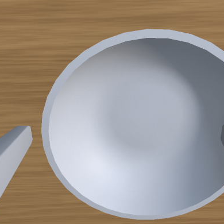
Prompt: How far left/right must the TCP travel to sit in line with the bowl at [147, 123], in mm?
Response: 11 mm to the right.

